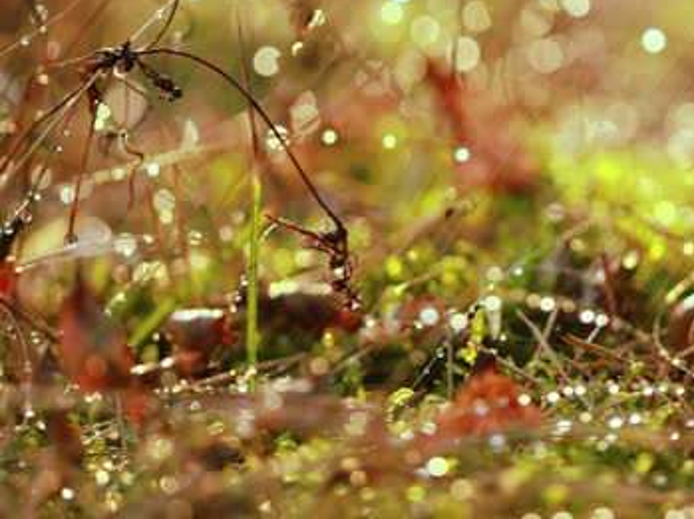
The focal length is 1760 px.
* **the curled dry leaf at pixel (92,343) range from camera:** 34.2 cm
